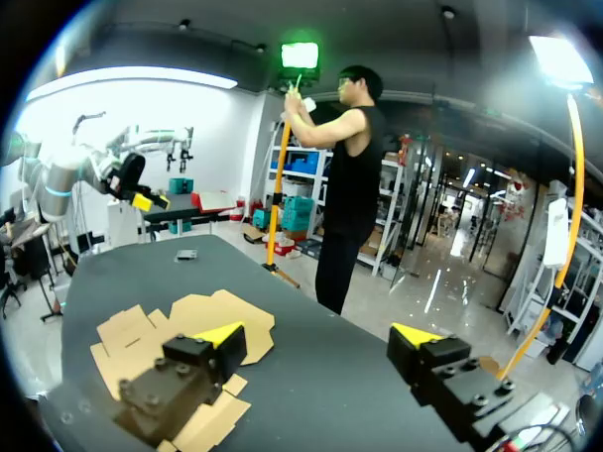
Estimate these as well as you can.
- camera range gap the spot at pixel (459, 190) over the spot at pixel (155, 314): 12 ft.
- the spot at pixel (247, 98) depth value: 11 ft.
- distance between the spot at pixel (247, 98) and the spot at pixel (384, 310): 13 ft.
